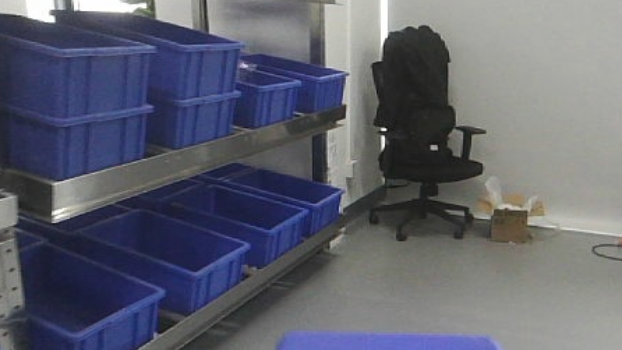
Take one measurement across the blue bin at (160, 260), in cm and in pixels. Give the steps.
Real size ≈ 49.2 cm
Edges: (81, 234), (233, 285)
Size in pixels = √((233 - 81)² + (285 - 234)²) = 160 px
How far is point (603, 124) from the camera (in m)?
3.630
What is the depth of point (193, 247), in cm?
245.2
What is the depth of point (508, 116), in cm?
379.2
